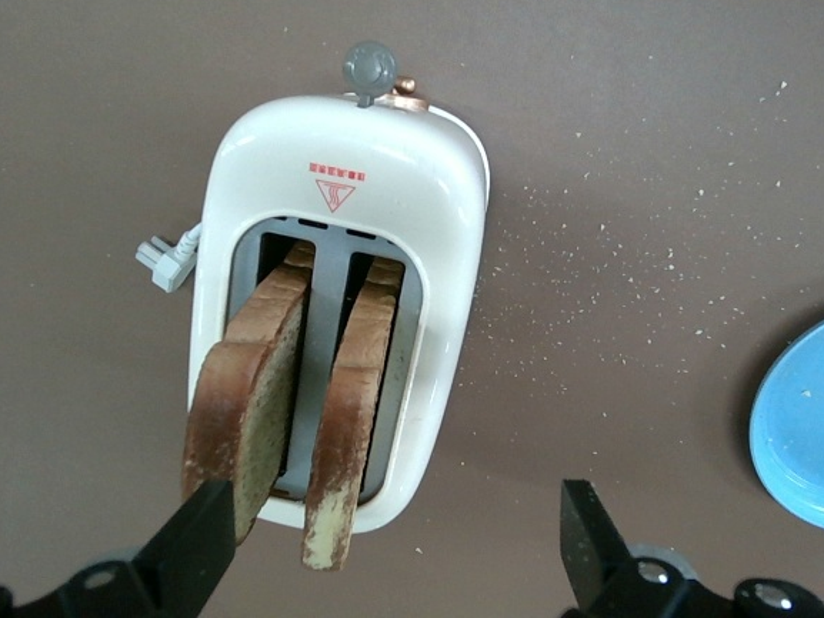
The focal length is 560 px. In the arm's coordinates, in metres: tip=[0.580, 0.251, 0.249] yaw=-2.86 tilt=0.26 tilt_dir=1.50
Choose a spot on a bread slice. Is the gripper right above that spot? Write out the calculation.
Bread slice: at (349, 411)
Where the gripper would land: (430, 349)
Gap right in the picture ≈ -0.022 m
Gap up in the picture ≈ 0.005 m (measured parallel to the ground, though from here the point appears below the landing spot)
Picture right, in the arm's axes = (cos(yaw), sin(yaw)) = (cos(-2.86), sin(-2.86)) = (-0.961, -0.278)
Picture up, in the arm's axes = (-sin(yaw), cos(yaw)) = (0.278, -0.961)
Move = gap right × picture right + gap up × picture up = -0.022 × (-0.961, -0.278) + 0.005 × (0.278, -0.961) = (0.023, 0.001) m
Target = tip + move = (0.580, 0.251) + (0.023, 0.001) = (0.603, 0.252) m
Length of the move = √(0.023² + 0.001²) = 0.023 m
Lined up (within 0.02 m)? 0.023 ≥ 0.02, so no
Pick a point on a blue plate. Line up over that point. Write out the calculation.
Blue plate: at (819, 418)
Where the gripper would land: (430, 349)
Gap right in the picture ≈ 0.280 m
Gap up in the picture ≈ -0.130 m
Picture right, in the arm's axes = (cos(yaw), sin(yaw)) = (cos(-2.86), sin(-2.86)) = (-0.961, -0.278)
Picture up, in the arm's axes = (-sin(yaw), cos(yaw)) = (0.278, -0.961)
Move = gap right × picture right + gap up × picture up = 0.280 × (-0.961, -0.278) + (-0.130) × (0.278, -0.961) = (-0.305, 0.047) m
Target = tip + move = (0.580, 0.251) + (-0.305, 0.047) = (0.275, 0.298) m
Length of the move = √((-0.305)² + 0.047²) = 0.309 m
Lined up before the move (within 0.02 m)? 0.309 ≥ 0.02, so no
